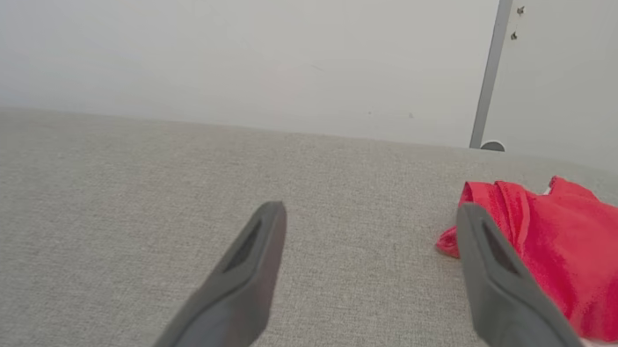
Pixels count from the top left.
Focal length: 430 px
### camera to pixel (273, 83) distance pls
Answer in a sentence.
Along the camera's viewing axis, pixel (273, 83) is 26.2 inches out.

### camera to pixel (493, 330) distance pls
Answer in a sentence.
Along the camera's viewing axis, pixel (493, 330) is 3.3 inches out.

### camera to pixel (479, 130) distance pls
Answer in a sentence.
Along the camera's viewing axis, pixel (479, 130) is 26.3 inches out.

